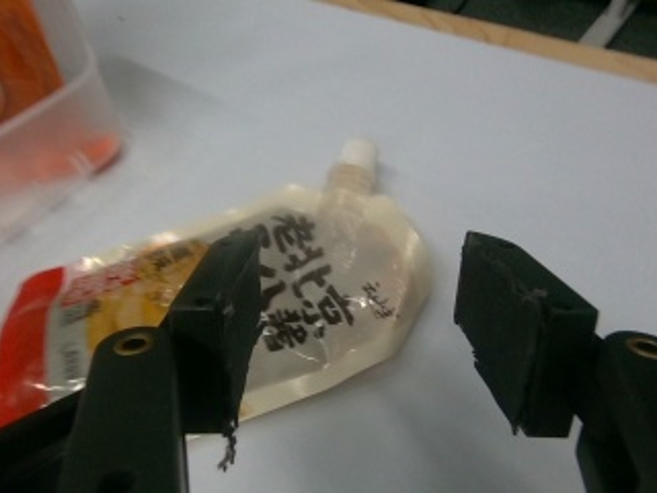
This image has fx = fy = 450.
Prompt: Looking at this photo, what's the depth of the pouch located at (x=333, y=255)? A rough figure will do.
Response: Around 7 in

Prompt: How far does the camera sit from the point at (x=465, y=432)? A rough figure will do.
Response: Around 6 in

Prompt: Distance of the point at (x=493, y=311) from the lens? A rough figure will do.
Response: Around 3 in

Prompt: Find the distance between the point at (x=633, y=144) and the camera. A rough figure will do.
Response: Around 8 in

Prompt: closer to camera: the point at (x=331, y=440) or the point at (x=522, y=418)?
Response: The point at (x=522, y=418)

Prompt: The pouch located at (x=333, y=255) is how far from the point at (x=633, y=144)? A rough figure will do.
Response: Around 6 in

